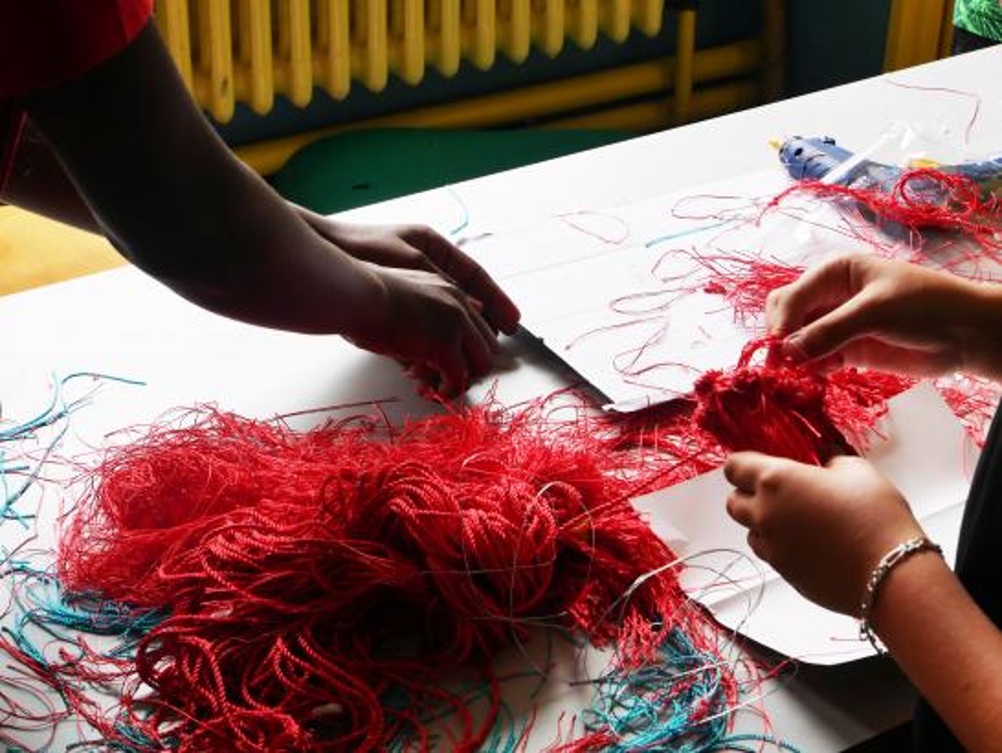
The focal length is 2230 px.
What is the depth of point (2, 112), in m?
1.219
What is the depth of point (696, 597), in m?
1.315
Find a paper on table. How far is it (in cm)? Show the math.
Position in the image: (758, 590)
Opposite edges: (696, 597), (971, 447)
Size in the image = sqrt((971 - 696)^2 + (597 - 447)^2) = 313 px
True size ≈ 19.0 cm
Depth = focal length * true size / size in the image = 2230 * 19.0 / 313 = 135.4 cm
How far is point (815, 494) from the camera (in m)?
1.236
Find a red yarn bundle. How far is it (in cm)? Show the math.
Position in the image: (791, 406)
Opposite edges: (696, 404), (903, 390)
Size in the image = sqrt((903 - 696)^2 + (404 - 390)^2) = 207 px
True size ≈ 12.7 cm
Depth = focal length * true size / size in the image = 2230 * 12.7 / 207 = 136.8 cm
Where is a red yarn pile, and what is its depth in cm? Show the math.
Position in the image: (362, 572)
Opposite edges: (70, 588), (659, 544)
Size in the image = sqrt((659 - 70)^2 + (588 - 544)^2) = 591 px
True size ≈ 34.9 cm
Depth = focal length * true size / size in the image = 2230 * 34.9 / 591 = 131.7 cm
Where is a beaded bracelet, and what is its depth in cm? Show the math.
Position in the image: (879, 579)
Opposite edges: (859, 638), (916, 537)
Size in the image = sqrt((916 - 859)^2 + (638 - 537)^2) = 116 px
True size ≈ 6.2 cm
Depth = focal length * true size / size in the image = 2230 * 6.2 / 116 = 119.2 cm
